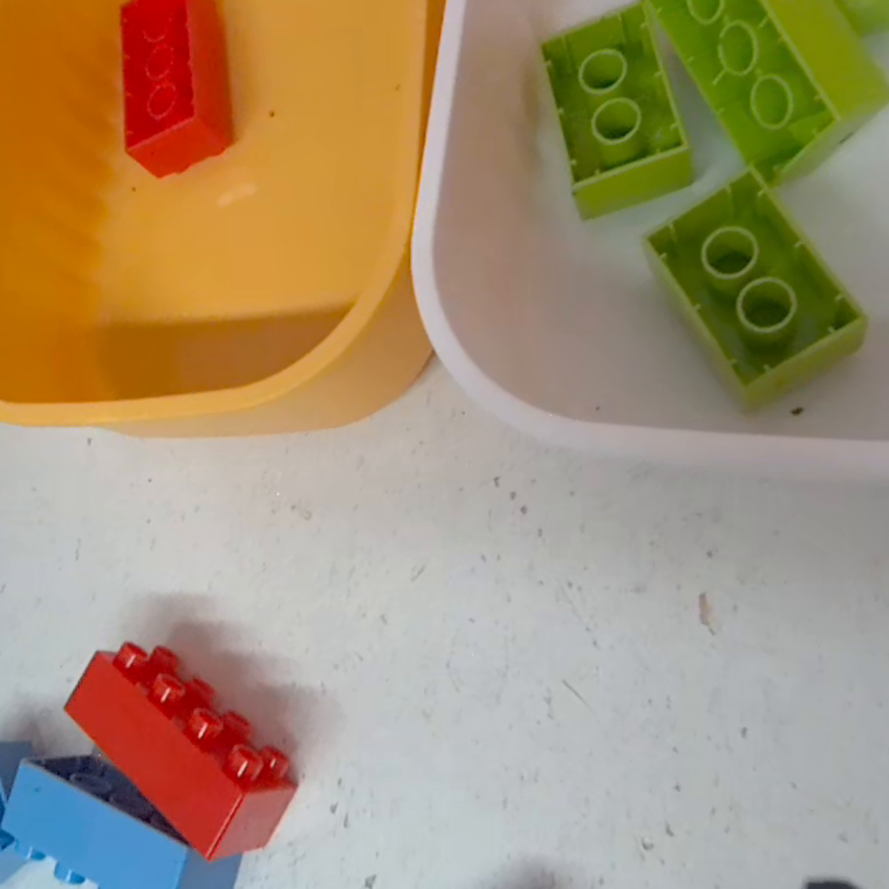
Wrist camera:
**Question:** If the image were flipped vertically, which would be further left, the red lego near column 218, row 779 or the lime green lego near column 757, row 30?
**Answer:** the red lego

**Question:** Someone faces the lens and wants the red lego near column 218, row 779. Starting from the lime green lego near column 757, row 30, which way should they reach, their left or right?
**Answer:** right

